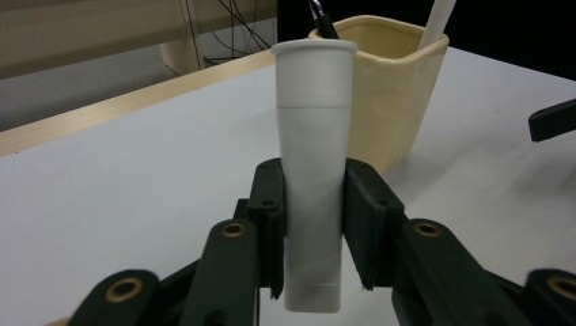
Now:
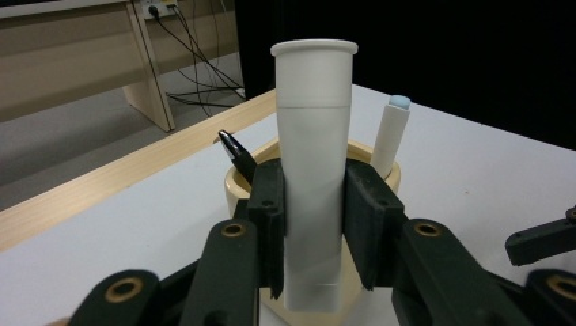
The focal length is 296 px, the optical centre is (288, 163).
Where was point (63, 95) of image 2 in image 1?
[110, 46]
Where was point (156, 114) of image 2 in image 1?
hidden
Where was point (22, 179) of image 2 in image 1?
hidden
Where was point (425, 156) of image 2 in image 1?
[462, 85]
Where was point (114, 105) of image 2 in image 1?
[151, 64]
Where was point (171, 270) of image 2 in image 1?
[242, 140]
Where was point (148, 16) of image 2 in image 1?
out of view
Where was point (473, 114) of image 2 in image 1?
hidden
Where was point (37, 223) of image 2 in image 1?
[124, 112]
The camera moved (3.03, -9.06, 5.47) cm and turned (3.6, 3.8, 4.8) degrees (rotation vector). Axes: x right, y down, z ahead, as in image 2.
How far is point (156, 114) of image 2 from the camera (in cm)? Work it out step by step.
Match in image 1: hidden, so can't triangulate
Estimated depth ≈ 176.2 cm
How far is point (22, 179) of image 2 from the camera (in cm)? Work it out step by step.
Match in image 1: hidden, so can't triangulate
Estimated depth ≈ 144.7 cm
